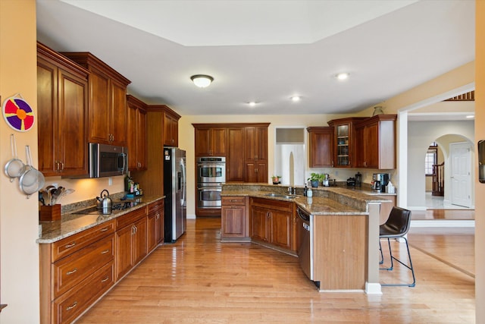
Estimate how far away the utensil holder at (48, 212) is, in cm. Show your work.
Edges: (38, 212), (61, 212)
Actual size ≈ 22.3 cm
Apparent size = 61 - 38 = 23 px
Focal length ≈ 240 px
Depth = focal length · actual size / apparent size = 240 · 22.3 / 23 = 232.7 cm
